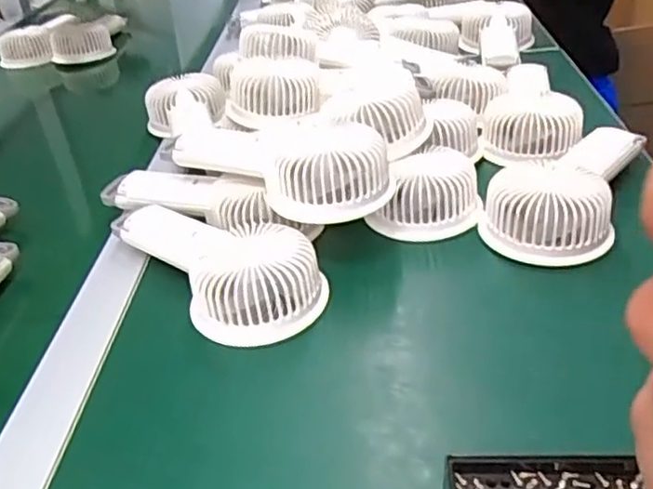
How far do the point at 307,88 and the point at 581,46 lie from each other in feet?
3.123

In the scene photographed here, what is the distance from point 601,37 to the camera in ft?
4.270

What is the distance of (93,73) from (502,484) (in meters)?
0.818

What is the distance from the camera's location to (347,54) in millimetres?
657

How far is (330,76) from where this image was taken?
0.578 m

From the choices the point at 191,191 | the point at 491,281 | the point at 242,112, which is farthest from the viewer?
the point at 242,112

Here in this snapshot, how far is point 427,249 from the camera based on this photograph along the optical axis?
0.471 meters

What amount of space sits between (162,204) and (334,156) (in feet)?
0.508

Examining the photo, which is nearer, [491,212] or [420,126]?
[491,212]

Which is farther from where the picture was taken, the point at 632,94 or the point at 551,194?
the point at 632,94

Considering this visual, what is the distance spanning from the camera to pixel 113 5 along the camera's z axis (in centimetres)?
184.8

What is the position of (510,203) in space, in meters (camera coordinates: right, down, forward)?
(0.125, -0.028, 0.450)

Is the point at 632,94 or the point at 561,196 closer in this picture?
the point at 561,196

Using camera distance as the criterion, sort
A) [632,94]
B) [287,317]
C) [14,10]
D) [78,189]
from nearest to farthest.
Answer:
1. [287,317]
2. [14,10]
3. [78,189]
4. [632,94]

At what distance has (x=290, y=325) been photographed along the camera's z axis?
15.90 inches

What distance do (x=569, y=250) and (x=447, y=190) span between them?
0.094 m

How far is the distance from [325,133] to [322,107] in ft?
0.331

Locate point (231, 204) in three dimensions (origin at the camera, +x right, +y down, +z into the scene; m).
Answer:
(-0.070, -0.030, 0.482)

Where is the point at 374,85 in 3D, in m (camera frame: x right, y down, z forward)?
(0.043, -0.145, 0.596)

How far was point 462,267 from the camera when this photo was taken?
18.01 inches

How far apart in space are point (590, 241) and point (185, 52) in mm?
2237

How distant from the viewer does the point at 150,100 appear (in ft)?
2.203

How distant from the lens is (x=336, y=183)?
1.424 ft
